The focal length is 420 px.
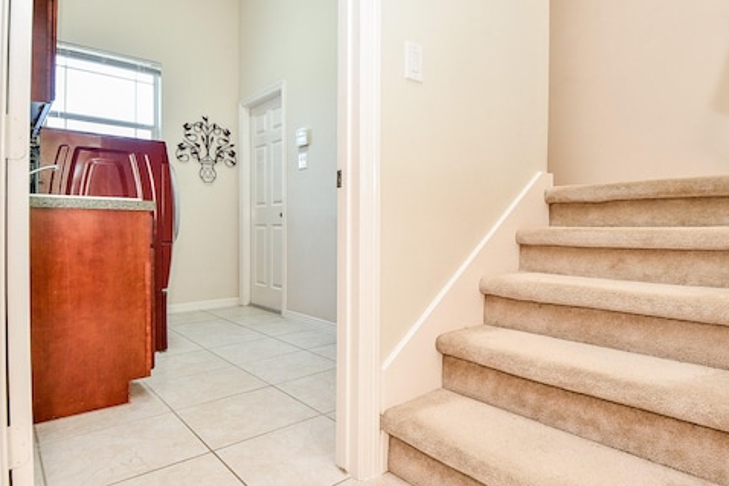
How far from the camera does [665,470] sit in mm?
959

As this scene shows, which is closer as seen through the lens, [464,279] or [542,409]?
[542,409]

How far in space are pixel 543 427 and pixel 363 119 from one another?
105 cm

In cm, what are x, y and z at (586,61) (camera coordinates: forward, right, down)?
(260, 147, -120)

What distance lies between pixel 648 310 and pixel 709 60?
1.79 m

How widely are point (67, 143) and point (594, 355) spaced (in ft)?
9.59

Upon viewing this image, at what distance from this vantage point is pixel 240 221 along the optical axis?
4408 millimetres

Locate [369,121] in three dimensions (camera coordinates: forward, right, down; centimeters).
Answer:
(126, 2, -37)

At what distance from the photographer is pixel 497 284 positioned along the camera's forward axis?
1.56 m

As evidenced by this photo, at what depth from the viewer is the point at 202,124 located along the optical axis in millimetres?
4167

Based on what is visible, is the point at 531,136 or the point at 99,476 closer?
the point at 99,476

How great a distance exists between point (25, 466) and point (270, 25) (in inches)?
152

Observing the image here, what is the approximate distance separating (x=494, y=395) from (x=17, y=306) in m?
1.26

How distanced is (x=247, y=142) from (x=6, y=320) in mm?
3630

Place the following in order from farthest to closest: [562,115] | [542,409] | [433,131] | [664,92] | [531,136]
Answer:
[562,115], [664,92], [531,136], [433,131], [542,409]

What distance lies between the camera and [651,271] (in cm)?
139

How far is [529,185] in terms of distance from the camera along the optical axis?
186 centimetres

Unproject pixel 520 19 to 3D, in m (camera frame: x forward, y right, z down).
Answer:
(1.78, 0.70, -1.00)

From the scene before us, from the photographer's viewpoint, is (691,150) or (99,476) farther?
(691,150)

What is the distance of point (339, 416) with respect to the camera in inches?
53.4

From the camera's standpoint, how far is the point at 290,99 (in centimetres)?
369

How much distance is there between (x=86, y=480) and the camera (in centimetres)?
139

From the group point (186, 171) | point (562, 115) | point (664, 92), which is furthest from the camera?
point (186, 171)
